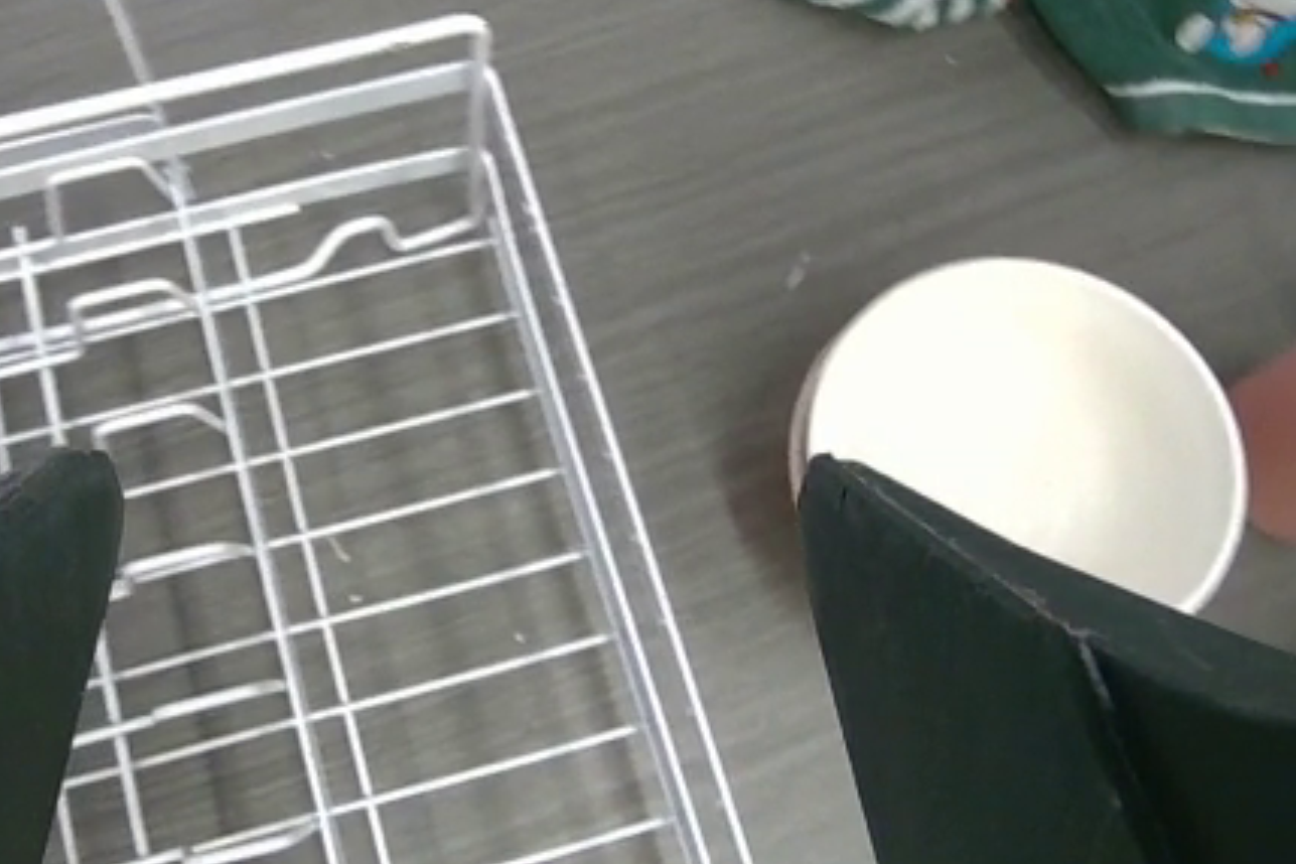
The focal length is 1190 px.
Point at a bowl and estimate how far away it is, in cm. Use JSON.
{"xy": [1007, 388], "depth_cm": 37.5}
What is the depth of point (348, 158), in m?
0.440
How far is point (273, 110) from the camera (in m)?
0.327
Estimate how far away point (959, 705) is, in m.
0.103
